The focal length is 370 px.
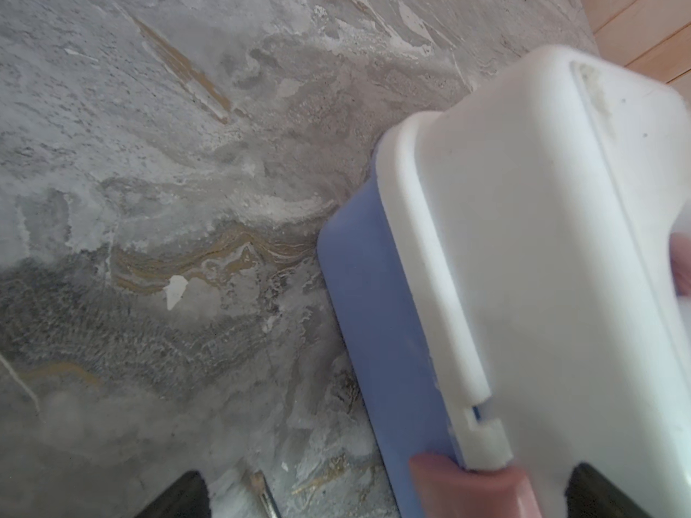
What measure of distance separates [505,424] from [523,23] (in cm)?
44.1

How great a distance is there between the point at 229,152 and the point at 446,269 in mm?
119

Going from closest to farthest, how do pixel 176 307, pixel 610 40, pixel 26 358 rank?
pixel 26 358
pixel 176 307
pixel 610 40

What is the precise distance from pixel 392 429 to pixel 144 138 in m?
0.15

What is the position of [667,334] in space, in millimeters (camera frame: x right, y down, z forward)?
(76, 17, 77)

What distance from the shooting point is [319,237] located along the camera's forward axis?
0.584 ft

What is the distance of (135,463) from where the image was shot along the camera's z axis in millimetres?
130

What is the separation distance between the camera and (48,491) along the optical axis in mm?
119

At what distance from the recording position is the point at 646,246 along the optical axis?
8.3 centimetres

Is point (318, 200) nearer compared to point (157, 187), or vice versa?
point (157, 187)

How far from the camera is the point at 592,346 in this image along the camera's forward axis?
3.23 inches

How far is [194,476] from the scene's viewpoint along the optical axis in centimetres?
9.5

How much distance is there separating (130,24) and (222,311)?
12.2 cm

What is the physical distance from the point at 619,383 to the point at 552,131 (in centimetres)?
5.9

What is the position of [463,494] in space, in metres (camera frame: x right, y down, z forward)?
(0.036, 0.067, 0.105)

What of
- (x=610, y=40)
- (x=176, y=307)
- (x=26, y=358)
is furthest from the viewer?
(x=610, y=40)

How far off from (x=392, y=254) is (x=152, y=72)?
13.0cm

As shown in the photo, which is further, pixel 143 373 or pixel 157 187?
pixel 157 187

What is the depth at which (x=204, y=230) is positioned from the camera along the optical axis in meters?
0.16

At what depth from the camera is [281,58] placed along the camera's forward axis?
0.21 meters

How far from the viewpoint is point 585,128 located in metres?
0.09

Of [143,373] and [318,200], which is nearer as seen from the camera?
[143,373]

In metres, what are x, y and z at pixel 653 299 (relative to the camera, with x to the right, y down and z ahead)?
(0.073, 0.009, 0.078)
